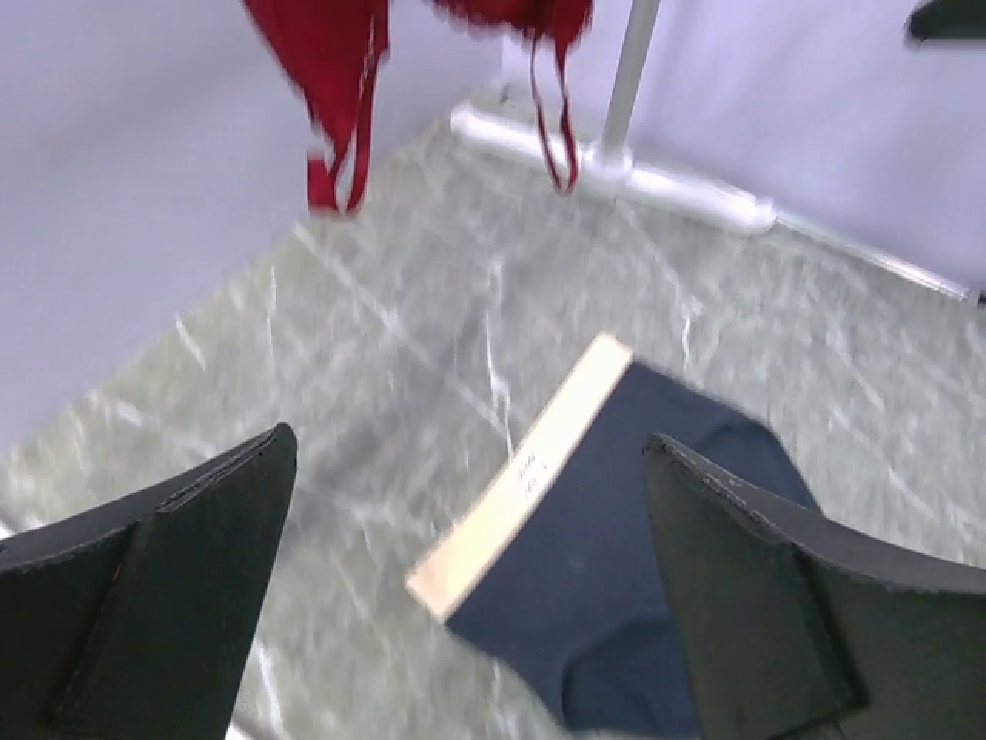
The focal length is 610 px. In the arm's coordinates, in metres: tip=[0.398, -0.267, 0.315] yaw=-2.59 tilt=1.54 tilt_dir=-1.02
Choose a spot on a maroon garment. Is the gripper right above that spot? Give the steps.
Maroon garment: at (330, 45)
Where the gripper would land: (459, 684)
Offset right in the picture: about -0.071 m
Offset up in the picture: about 0.211 m
Picture right, in the arm's axes = (cos(yaw), sin(yaw)) = (cos(-2.59), sin(-2.59)) = (-0.852, -0.524)
Picture up, in the arm's axes = (-sin(yaw), cos(yaw)) = (0.524, -0.852)
Move = offset right * picture right + offset up * picture up = -0.071 * (-0.852, -0.524) + 0.211 * (0.524, -0.852) = (0.171, -0.143) m
New position = tip + move = (0.398, -0.267) + (0.171, -0.143) = (0.569, -0.410) m
Length of the move = sqrt(0.171^2 + (-0.143)^2) = 0.223 m
Lined up (within 0.02 m)? 0.223 >= 0.02, so no
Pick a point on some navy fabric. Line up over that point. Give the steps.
Navy fabric: at (570, 608)
Where the gripper would land: (459, 684)
Offset right in the picture: about 0.073 m
Offset up in the picture: about 0.049 m
Picture right, in the arm's axes = (cos(yaw), sin(yaw)) = (cos(-2.59), sin(-2.59)) = (-0.852, -0.524)
Picture up, in the arm's axes = (-sin(yaw), cos(yaw)) = (0.524, -0.852)
Move = offset right * picture right + offset up * picture up = 0.073 * (-0.852, -0.524) + 0.049 * (0.524, -0.852) = (-0.037, -0.080) m
New position = tip + move = (0.398, -0.267) + (-0.037, -0.080) = (0.361, -0.347) m
Length of the move = sqrt((-0.037)^2 + (-0.080)^2) = 0.088 m
Lined up before the move (within 0.02 m)? 0.088 >= 0.02, so no
